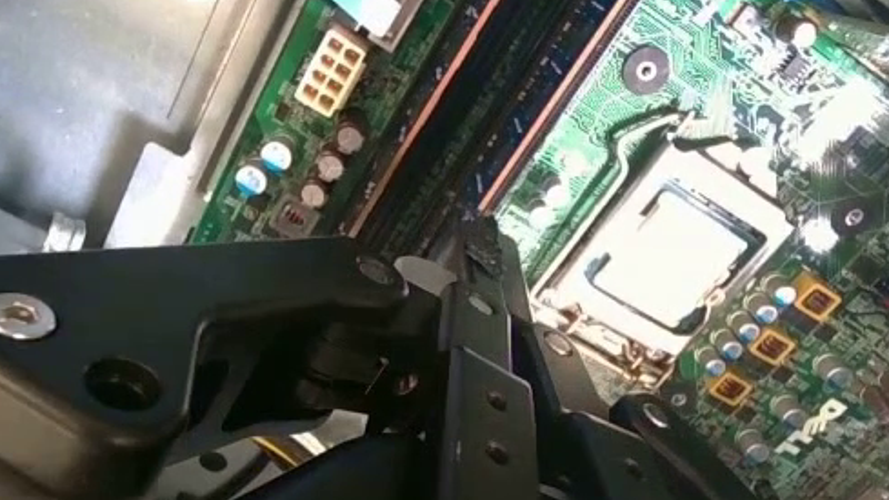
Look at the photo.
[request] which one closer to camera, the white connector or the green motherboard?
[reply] white connector
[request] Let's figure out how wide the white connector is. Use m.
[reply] 0.01
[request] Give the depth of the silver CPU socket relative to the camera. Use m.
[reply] 0.20
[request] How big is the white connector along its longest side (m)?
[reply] 0.02
